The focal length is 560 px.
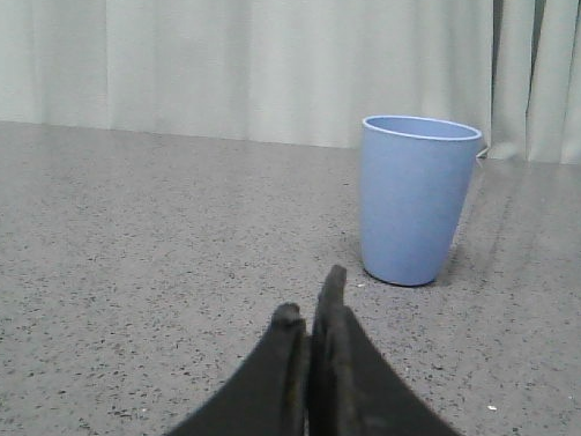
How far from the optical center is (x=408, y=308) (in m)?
0.355

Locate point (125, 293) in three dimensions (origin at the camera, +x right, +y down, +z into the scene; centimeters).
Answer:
(-10.0, 4.5, 35.0)

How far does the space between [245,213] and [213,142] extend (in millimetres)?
273

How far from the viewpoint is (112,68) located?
2.458ft

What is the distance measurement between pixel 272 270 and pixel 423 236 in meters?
0.107

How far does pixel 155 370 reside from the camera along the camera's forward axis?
278 millimetres

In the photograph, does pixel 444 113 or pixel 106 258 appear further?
pixel 444 113

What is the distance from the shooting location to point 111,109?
0.768 metres

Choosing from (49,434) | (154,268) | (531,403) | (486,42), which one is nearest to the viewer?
(49,434)

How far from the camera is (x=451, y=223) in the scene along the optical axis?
36.9cm

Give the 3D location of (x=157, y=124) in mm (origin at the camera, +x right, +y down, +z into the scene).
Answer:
(-178, -126, 775)

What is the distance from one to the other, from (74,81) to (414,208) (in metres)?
0.564

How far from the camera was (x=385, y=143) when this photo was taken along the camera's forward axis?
0.347 metres

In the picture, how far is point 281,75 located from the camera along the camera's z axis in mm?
756

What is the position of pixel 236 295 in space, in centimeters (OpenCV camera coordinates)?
(-3.4, 4.8, 35.6)

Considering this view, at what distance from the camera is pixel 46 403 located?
0.252 metres

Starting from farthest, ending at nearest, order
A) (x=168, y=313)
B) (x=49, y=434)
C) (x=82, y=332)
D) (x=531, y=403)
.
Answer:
(x=168, y=313), (x=82, y=332), (x=531, y=403), (x=49, y=434)

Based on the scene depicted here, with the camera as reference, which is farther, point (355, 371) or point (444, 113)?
point (444, 113)

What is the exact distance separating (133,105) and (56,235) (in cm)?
37.5

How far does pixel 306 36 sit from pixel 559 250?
429 millimetres

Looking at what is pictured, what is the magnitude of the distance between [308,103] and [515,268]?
0.421 metres

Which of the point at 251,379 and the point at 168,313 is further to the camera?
the point at 168,313

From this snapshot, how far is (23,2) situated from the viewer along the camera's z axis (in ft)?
2.368
